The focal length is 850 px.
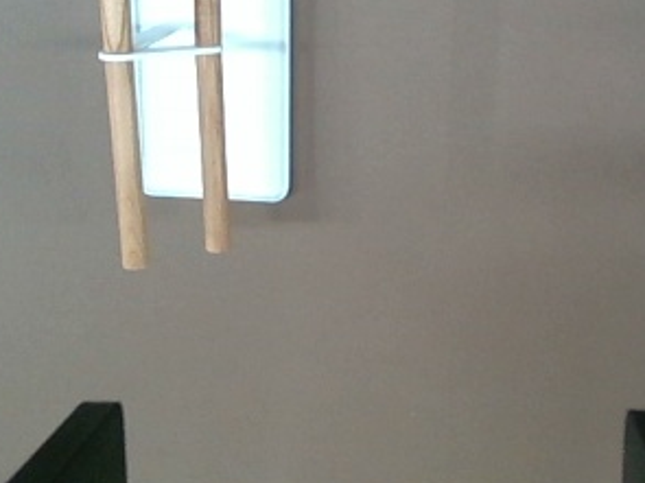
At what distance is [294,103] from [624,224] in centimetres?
24.2

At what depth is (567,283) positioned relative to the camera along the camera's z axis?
59.3cm

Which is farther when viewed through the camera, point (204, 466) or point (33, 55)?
point (204, 466)

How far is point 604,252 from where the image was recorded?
0.580m

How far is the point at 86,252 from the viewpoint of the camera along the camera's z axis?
64.1cm

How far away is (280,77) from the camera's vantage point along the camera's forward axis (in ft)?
1.855

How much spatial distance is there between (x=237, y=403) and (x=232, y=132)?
0.696 ft

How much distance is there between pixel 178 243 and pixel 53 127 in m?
0.118

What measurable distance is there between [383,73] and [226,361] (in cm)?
24.8

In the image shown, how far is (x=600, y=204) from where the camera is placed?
568 millimetres

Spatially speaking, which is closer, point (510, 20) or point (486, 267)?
point (510, 20)

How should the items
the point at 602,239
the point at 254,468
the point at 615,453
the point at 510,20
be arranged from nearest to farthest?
1. the point at 510,20
2. the point at 602,239
3. the point at 615,453
4. the point at 254,468

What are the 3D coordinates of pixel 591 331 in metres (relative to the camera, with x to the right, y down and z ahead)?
(0.194, 0.065, 0.604)

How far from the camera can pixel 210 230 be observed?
509 mm

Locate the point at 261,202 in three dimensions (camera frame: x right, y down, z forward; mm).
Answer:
(-42, -29, 607)

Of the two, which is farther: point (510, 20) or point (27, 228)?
point (27, 228)

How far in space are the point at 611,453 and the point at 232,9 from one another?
425mm

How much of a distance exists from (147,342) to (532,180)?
30.8 centimetres

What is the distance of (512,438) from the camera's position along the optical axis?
0.645 metres

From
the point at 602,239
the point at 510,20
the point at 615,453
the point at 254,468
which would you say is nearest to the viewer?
the point at 510,20

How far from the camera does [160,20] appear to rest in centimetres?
56.6

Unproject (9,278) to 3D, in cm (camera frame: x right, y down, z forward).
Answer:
(-22.6, 2.5, 65.8)

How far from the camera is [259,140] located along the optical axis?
584 millimetres
